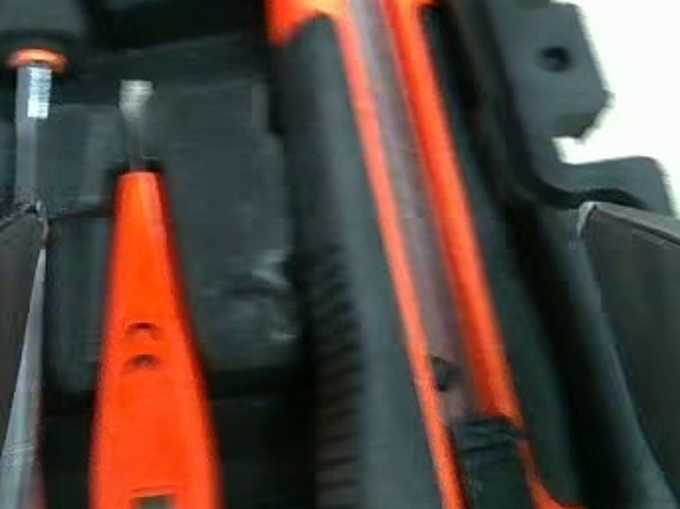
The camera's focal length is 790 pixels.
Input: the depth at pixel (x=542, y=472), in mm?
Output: The camera is 114mm from pixel (x=542, y=472).
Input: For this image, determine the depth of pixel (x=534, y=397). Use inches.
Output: Roughly 4.6in.
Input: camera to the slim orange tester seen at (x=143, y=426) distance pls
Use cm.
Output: Estimated at 11.4cm.
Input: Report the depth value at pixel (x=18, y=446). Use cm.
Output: Maybe 11.4cm.
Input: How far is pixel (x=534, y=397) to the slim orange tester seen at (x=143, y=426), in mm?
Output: About 56mm apart.
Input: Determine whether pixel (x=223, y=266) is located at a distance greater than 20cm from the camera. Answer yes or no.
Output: No.
